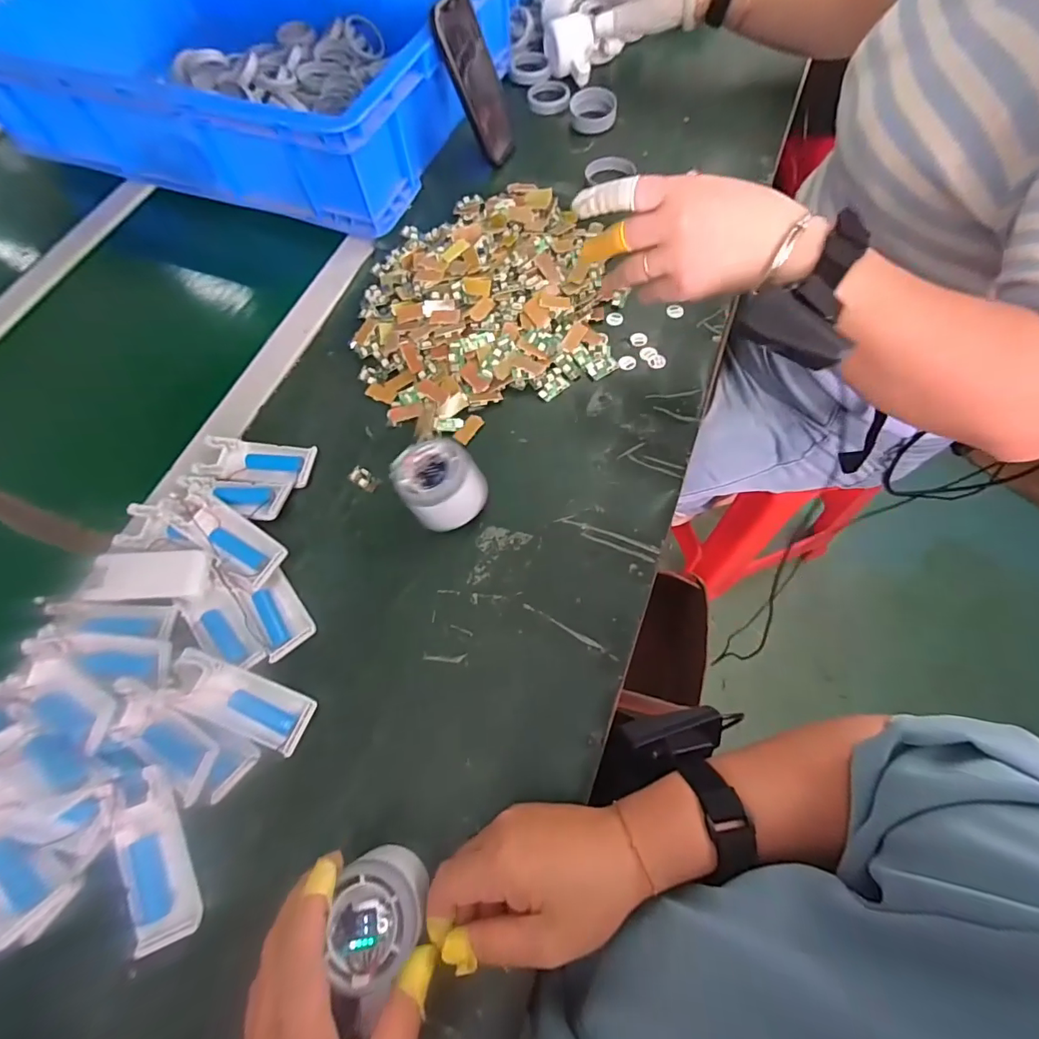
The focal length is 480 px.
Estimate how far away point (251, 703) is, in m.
0.341
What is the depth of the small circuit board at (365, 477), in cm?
43.5
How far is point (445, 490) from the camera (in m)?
0.367
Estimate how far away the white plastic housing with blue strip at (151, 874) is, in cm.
31.7
